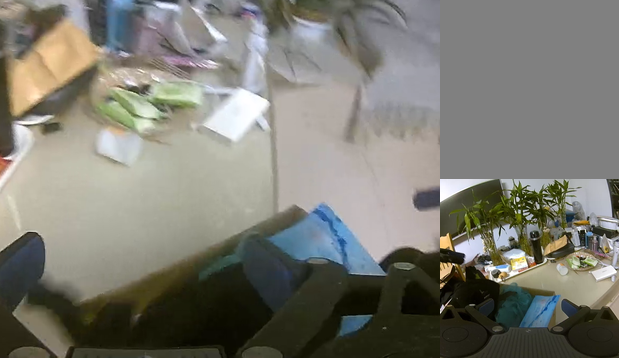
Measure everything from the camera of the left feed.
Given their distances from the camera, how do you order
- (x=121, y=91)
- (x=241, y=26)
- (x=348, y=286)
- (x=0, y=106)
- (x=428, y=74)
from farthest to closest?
(x=428, y=74), (x=241, y=26), (x=121, y=91), (x=0, y=106), (x=348, y=286)

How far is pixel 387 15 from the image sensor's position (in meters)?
1.81

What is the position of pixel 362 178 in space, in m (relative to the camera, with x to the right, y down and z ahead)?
(0.593, 0.006, 1.548)

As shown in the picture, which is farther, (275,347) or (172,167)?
(172,167)

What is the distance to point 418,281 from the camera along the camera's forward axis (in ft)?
0.29

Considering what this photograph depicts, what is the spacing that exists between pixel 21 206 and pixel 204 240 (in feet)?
0.93

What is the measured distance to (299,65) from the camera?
1.58 m

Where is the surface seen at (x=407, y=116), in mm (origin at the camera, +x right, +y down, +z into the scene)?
(844, -256, 1597)

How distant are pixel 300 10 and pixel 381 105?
626mm

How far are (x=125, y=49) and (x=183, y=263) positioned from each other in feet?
2.59

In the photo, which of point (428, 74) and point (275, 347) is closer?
point (275, 347)

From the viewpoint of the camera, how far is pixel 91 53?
0.67m

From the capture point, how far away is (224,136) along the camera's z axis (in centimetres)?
78.6

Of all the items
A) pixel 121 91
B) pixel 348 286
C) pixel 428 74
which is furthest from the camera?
pixel 428 74

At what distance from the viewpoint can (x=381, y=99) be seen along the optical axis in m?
1.54

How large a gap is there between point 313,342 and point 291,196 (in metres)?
1.33

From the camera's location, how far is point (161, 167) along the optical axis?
68.3 cm

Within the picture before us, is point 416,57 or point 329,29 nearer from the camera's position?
point 416,57

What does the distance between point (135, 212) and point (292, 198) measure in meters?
0.88

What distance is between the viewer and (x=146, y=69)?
879 mm

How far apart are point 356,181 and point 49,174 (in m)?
1.23

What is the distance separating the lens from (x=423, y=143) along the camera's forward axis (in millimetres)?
1715

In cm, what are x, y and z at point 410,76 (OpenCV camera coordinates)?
(83.8, -41.4, 151.0)
